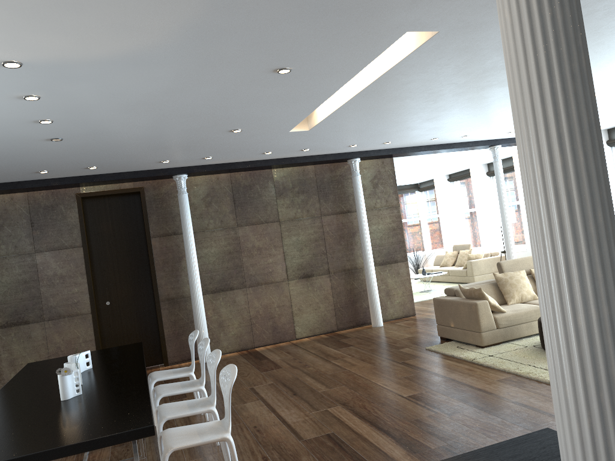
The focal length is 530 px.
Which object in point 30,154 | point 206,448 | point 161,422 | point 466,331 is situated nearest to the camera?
point 161,422

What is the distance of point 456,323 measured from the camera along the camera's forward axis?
6928mm

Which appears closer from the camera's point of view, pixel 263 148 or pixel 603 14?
pixel 603 14

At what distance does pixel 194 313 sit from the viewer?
8.15m

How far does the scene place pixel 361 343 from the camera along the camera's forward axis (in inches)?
312

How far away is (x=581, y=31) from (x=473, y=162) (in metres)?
13.0

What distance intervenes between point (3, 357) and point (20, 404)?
14.1ft

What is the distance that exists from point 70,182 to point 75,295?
1667 millimetres

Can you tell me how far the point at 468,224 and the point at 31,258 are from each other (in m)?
11.8

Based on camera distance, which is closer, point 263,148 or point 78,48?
point 78,48

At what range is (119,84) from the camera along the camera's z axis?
405 centimetres

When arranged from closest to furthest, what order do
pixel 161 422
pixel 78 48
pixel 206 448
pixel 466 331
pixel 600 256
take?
pixel 600 256 → pixel 78 48 → pixel 161 422 → pixel 206 448 → pixel 466 331

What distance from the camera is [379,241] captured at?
9.50 metres

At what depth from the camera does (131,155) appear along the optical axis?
6685 millimetres

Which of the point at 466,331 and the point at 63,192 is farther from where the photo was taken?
the point at 63,192

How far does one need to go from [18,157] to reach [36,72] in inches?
109

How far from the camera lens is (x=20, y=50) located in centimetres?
319

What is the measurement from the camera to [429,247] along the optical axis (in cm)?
1778

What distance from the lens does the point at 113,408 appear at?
11.2 feet

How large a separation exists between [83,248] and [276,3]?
19.9 ft

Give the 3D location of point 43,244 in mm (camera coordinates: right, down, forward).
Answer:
(-3864, 198, 7796)

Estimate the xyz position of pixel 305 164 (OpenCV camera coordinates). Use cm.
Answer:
(-4, -111, 898)

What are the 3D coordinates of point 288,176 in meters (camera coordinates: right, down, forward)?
(-0.32, -0.91, 9.04)
